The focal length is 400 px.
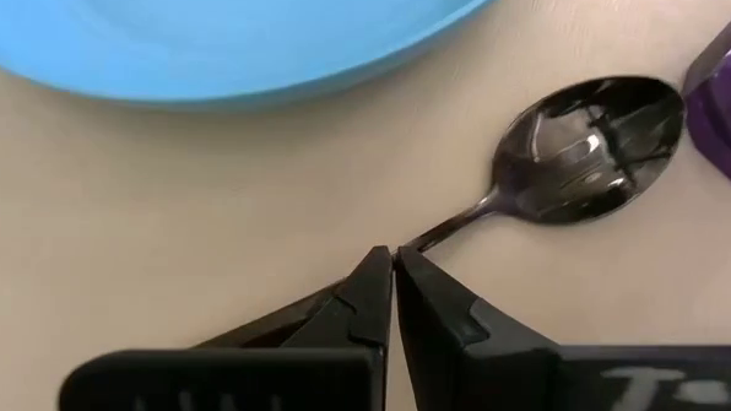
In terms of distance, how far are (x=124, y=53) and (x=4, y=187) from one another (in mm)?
68

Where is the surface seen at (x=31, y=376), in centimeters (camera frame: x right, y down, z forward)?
(-10.5, 5.4, 12.5)

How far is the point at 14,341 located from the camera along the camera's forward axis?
0.423 ft

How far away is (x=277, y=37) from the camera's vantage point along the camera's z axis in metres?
0.154

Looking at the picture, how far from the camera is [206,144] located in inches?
5.69

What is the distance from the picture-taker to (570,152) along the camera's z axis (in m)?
0.124

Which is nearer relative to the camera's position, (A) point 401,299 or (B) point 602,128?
(A) point 401,299

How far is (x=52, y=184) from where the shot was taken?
148 mm

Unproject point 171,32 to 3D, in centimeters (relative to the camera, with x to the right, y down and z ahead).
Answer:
(-7.8, -6.9, 15.8)

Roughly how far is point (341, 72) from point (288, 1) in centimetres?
7.0

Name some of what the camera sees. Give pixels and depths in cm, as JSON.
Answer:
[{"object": "dark spoon", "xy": [591, 128], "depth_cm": 12.4}]

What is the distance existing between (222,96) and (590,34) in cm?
13.2

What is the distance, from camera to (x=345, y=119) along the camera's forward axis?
0.141 m

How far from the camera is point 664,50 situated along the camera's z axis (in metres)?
0.142

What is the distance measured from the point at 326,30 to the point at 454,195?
0.266 feet

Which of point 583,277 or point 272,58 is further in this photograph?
point 272,58

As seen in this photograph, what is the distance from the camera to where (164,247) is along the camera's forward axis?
5.20 inches
